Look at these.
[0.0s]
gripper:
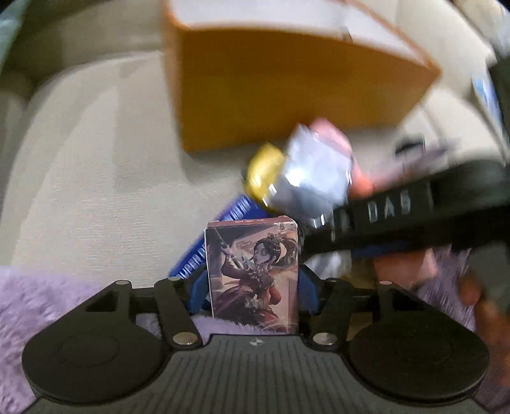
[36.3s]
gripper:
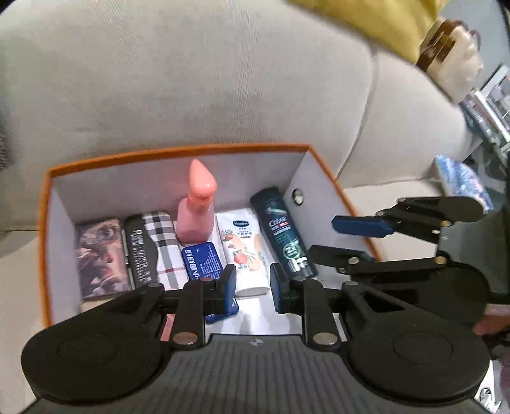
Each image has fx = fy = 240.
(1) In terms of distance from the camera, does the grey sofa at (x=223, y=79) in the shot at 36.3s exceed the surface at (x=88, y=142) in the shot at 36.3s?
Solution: Yes
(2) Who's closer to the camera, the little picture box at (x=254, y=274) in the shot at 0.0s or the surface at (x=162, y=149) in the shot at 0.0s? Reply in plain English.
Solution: The little picture box at (x=254, y=274) in the shot at 0.0s, it seems.
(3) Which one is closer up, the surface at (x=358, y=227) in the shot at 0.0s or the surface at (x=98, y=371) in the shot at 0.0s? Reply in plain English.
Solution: It's the surface at (x=98, y=371) in the shot at 0.0s.
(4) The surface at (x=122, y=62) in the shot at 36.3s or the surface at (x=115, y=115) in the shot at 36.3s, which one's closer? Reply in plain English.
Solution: The surface at (x=122, y=62) in the shot at 36.3s is closer to the camera.
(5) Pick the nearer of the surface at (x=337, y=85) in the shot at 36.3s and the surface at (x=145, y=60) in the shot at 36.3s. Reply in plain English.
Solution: The surface at (x=145, y=60) in the shot at 36.3s.
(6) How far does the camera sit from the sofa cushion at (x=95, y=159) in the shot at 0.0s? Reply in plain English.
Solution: About 193 mm from the camera.
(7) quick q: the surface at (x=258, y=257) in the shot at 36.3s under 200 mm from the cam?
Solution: No
